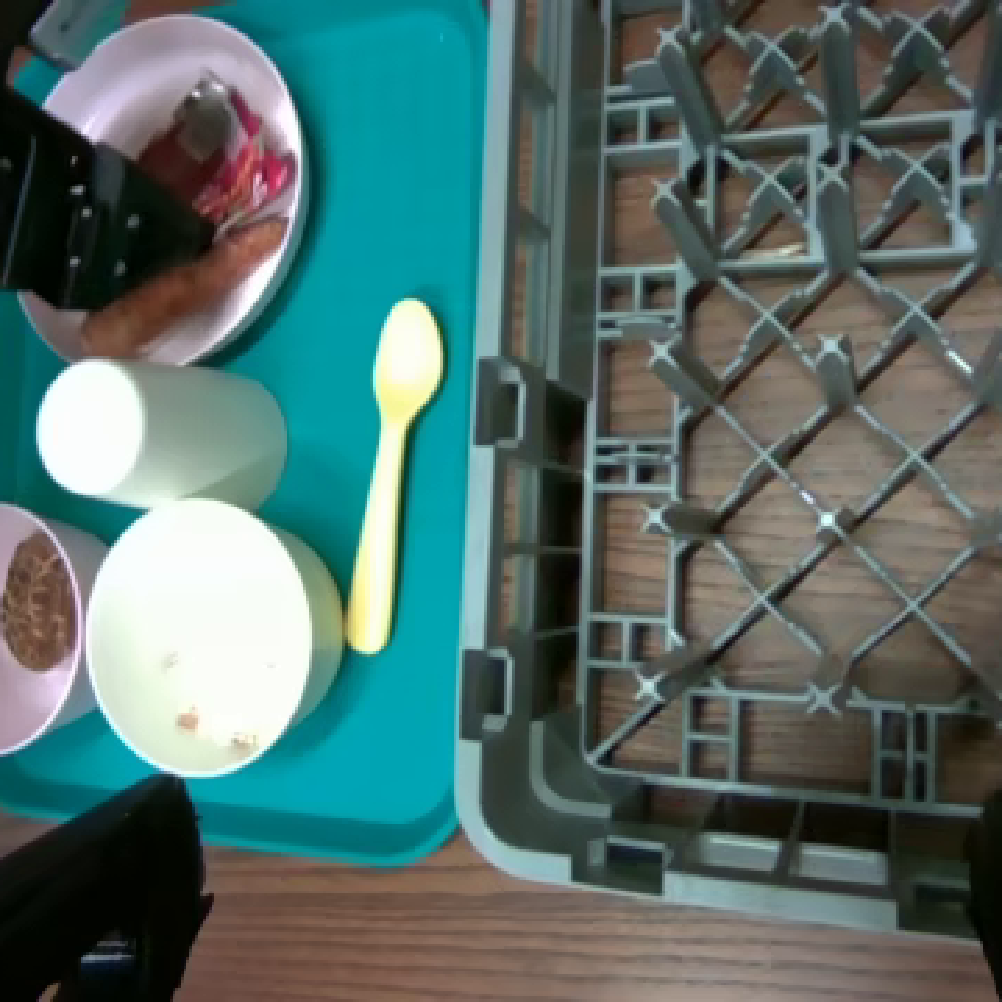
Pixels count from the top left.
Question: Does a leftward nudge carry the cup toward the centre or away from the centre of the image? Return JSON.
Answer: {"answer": "away from the centre"}

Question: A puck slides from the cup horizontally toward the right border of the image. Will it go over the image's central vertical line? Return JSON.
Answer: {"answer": "yes"}

